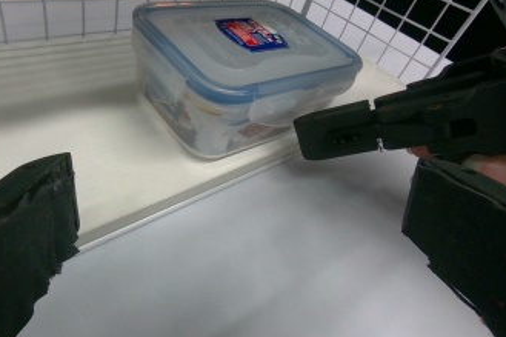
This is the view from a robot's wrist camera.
Q1. I want to know how far the container is from the camera. Answer in mm.
A1. 178

Q2. width of the container? Answer in mm.
A2. 132

